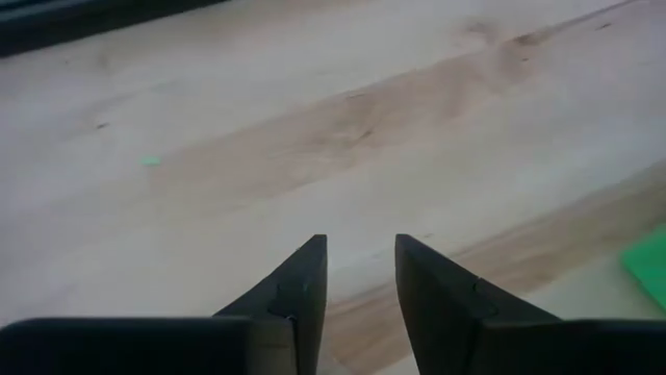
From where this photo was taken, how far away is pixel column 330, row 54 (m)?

0.205

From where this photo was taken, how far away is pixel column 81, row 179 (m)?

0.164

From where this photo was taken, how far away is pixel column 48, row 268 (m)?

0.146

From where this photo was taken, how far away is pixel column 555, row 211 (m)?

0.173

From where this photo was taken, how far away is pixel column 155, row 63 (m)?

0.195

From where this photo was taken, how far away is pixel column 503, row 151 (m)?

0.185

